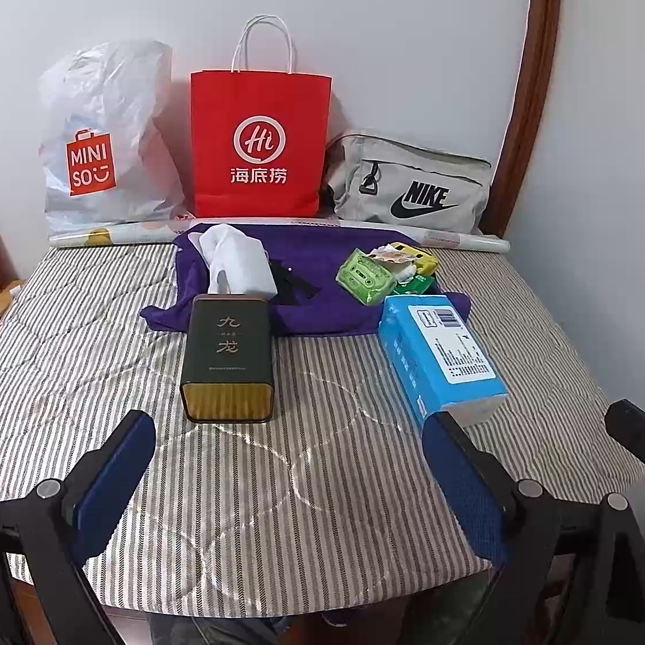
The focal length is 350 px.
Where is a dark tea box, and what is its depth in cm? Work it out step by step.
Position in the image: (226, 378)
Edges: (184, 358), (271, 358)
Apparent size = 271 - 184 = 87 px
True size: about 7.7 cm
Depth = focal length * true size / apparent size = 350 * 7.7 / 87 = 31.0 cm
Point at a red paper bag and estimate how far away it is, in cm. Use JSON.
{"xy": [258, 126], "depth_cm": 51.6}
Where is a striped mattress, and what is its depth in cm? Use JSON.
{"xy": [318, 507], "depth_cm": 26.8}
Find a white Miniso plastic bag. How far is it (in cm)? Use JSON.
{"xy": [108, 165], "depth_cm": 45.8}
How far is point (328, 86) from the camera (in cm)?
48.4
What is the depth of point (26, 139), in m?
0.521
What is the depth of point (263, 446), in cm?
30.9
